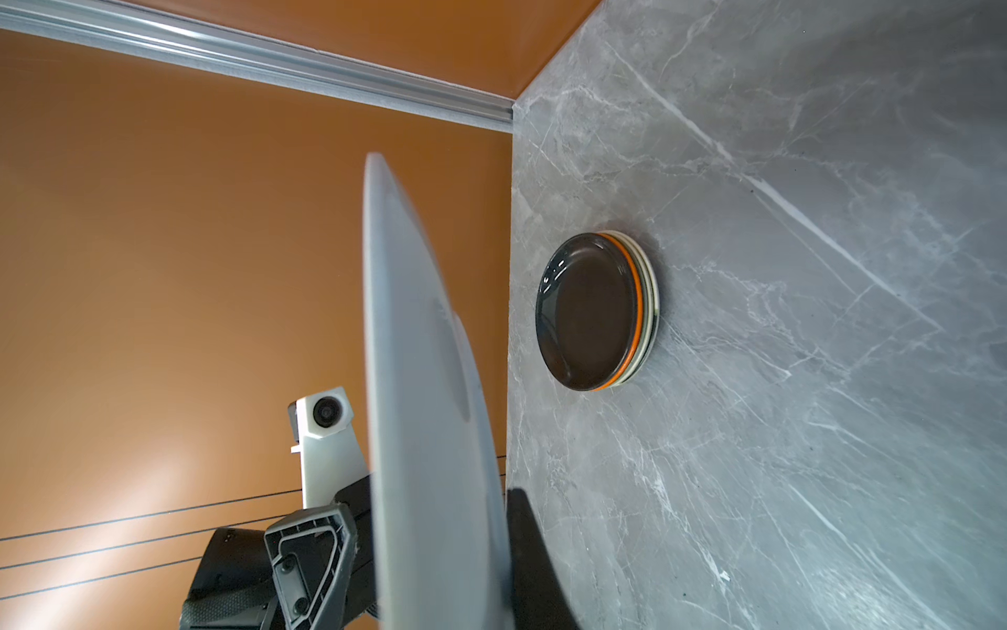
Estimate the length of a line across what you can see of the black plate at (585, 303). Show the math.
Real size ≈ 14.9 cm
Opposite edges: (572, 388), (601, 235)
Apparent size = √((601 − 572)² + (388 − 235)²) = 156 px
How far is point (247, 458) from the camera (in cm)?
54.8
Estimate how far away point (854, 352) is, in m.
0.20
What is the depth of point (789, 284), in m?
0.23
